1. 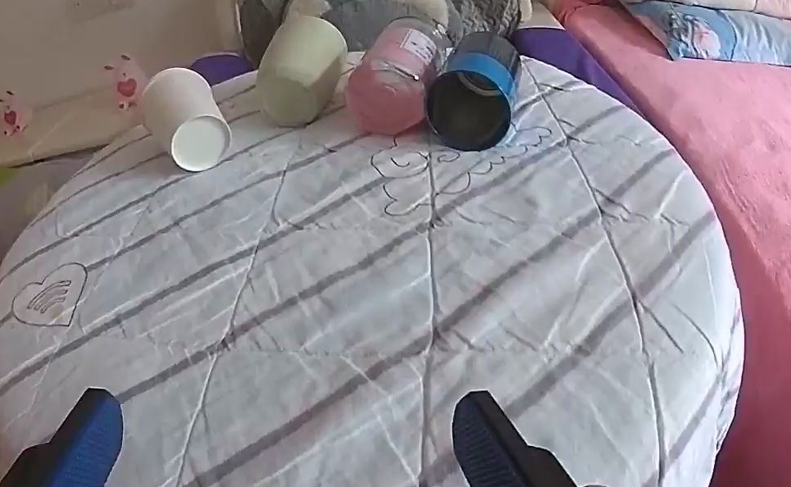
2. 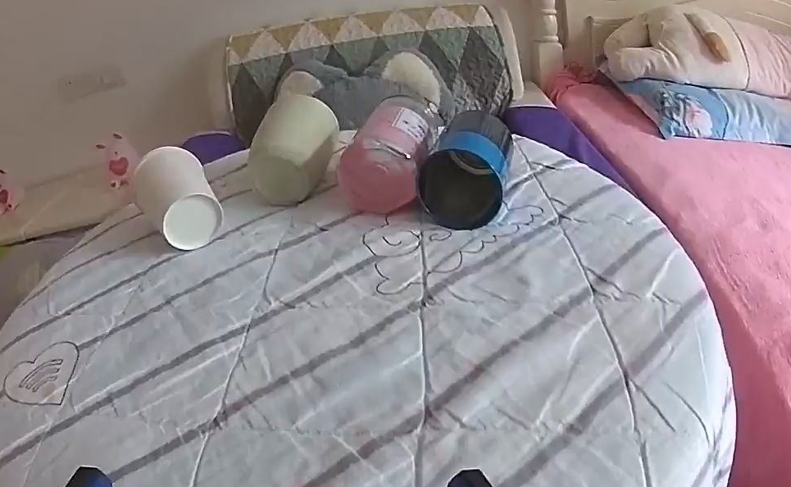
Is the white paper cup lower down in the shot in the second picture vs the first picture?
yes

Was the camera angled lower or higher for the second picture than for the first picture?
higher

